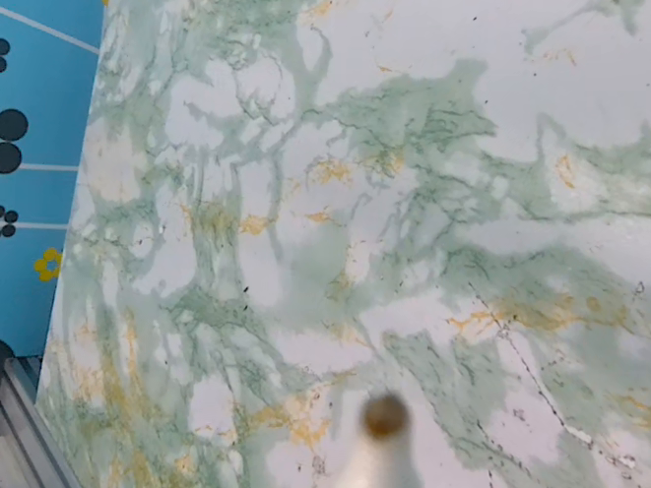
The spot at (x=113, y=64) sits 52.8 centimetres from the camera.
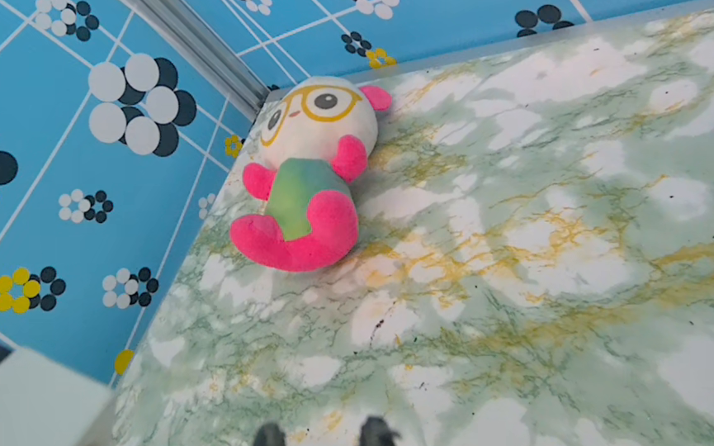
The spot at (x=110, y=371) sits 68.6 centimetres from the camera.
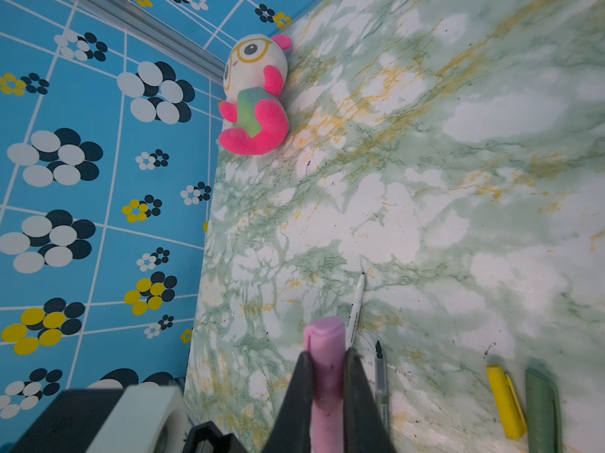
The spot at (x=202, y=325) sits 55.2 centimetres from the camera.
